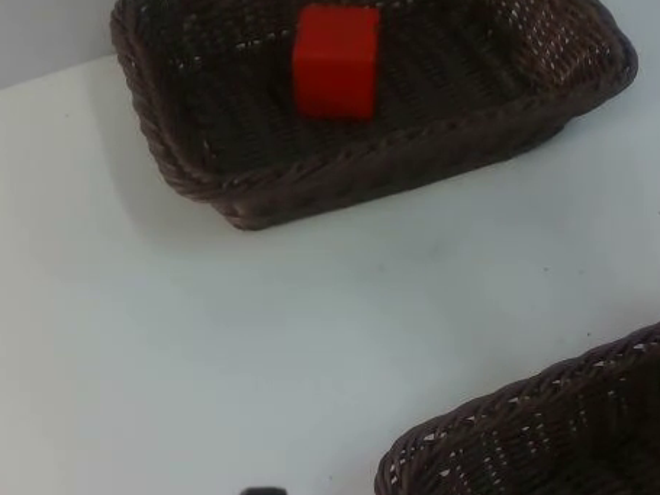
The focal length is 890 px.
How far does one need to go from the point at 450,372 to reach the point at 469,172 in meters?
0.15

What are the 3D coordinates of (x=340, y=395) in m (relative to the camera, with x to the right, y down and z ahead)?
(0.006, 0.082, 0.486)

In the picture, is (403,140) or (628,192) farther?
(628,192)

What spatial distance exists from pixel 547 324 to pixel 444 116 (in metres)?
0.16

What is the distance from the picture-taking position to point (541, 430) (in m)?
0.43

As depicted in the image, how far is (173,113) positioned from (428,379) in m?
0.22

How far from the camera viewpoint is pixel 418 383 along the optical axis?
490 millimetres

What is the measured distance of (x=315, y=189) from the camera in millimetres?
519

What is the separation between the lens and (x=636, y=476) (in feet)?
1.46

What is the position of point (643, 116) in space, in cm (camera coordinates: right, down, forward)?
(21.0, -8.7, 61.2)

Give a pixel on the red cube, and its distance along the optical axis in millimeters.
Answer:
[334,60], 547 millimeters

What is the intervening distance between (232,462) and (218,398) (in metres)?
0.04

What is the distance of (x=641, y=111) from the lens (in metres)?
0.62

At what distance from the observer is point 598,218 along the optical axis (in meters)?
0.56

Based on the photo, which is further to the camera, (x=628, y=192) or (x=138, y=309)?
(x=628, y=192)

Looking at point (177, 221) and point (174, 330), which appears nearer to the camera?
point (174, 330)

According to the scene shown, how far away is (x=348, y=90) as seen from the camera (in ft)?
1.85

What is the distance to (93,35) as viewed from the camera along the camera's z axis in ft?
2.09
